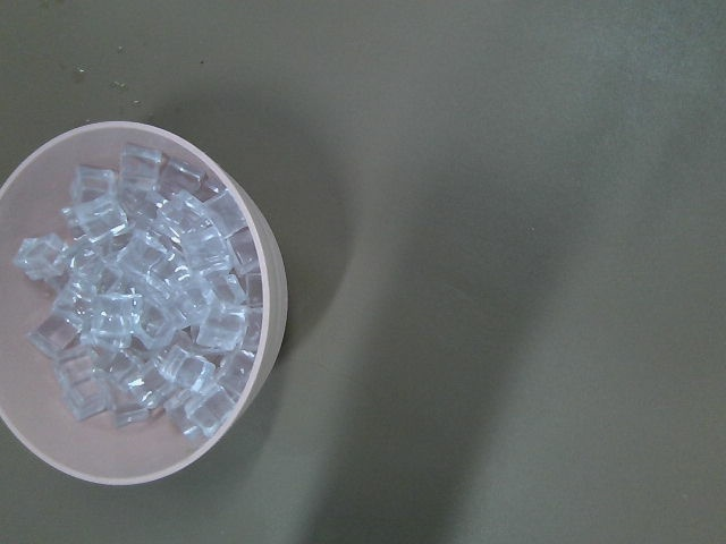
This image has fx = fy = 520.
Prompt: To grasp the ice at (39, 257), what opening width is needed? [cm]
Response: 2.8 cm.

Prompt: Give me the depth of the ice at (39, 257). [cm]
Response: 33.0 cm.

